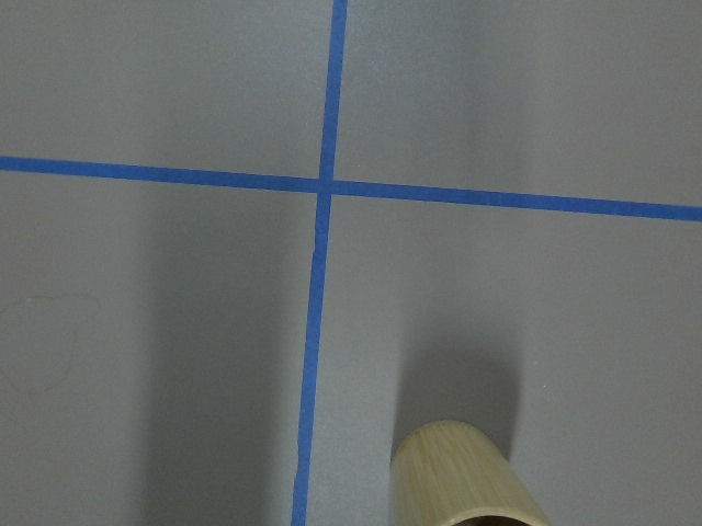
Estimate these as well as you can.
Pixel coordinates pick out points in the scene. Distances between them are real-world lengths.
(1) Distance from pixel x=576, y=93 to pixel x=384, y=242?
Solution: About 16.8 centimeters, straight-line.
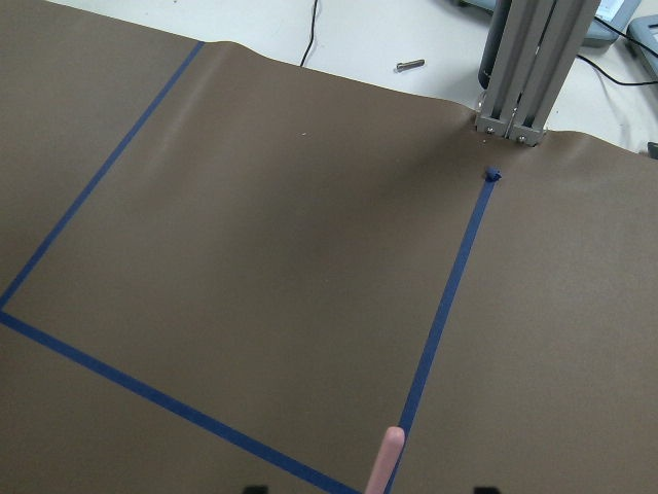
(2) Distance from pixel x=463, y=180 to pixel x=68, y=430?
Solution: About 42.9 centimeters, straight-line.
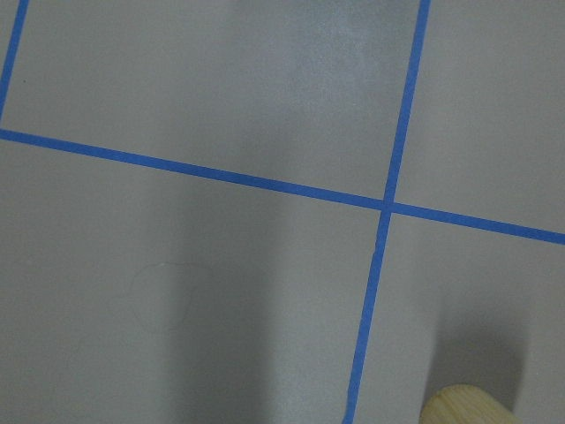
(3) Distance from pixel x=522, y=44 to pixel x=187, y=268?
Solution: About 38.7 centimeters, straight-line.
